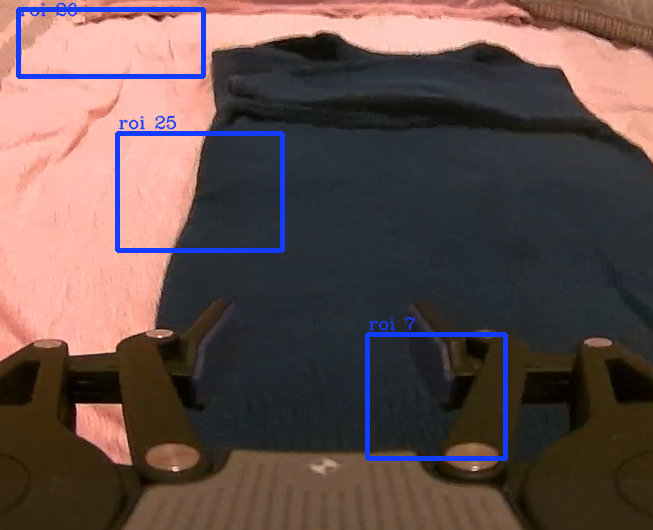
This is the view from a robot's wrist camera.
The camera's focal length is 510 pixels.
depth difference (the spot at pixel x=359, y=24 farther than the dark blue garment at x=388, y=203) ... 32.6 centimetres
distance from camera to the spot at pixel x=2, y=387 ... 7.7 centimetres
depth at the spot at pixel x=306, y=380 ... 26.6 centimetres
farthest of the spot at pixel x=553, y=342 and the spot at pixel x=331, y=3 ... the spot at pixel x=331, y=3
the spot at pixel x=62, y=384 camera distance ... 8.1 centimetres
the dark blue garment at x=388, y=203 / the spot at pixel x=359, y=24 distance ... 45.2 centimetres
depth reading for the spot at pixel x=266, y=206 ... 37.8 centimetres
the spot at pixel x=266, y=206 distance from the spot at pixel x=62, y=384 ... 30.5 centimetres
